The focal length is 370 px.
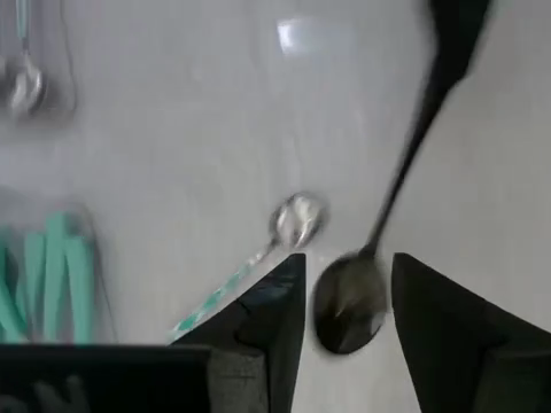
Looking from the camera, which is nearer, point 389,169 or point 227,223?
point 389,169

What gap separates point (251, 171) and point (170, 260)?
0.105 meters

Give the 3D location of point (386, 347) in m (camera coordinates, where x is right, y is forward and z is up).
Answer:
(0.087, 0.281, -0.110)

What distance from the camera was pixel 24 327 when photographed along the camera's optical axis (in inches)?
13.66

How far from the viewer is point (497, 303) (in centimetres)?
25.9

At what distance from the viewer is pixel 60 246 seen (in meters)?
0.337

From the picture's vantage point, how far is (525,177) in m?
0.256

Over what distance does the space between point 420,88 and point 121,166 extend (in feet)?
0.863

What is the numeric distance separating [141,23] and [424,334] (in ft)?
1.174

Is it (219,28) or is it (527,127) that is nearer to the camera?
(527,127)

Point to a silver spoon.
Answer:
[288,220]

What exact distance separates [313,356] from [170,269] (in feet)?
0.467

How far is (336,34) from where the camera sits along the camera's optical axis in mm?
296

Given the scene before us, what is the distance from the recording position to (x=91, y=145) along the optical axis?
1.161 ft

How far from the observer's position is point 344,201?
0.958 feet

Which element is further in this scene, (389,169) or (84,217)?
(84,217)

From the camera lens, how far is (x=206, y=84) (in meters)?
0.326

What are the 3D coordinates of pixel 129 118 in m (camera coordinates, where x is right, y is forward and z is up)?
(-0.128, 0.344, 0.078)
